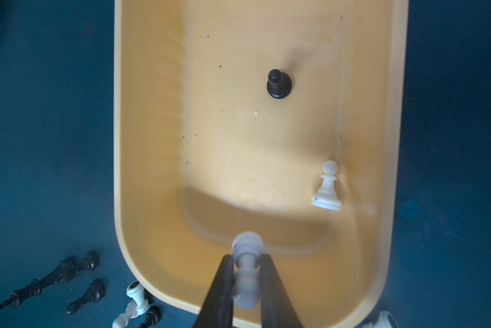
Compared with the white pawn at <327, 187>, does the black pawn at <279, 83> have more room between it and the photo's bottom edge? yes
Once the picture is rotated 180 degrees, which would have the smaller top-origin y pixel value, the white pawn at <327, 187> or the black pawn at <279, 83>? the white pawn
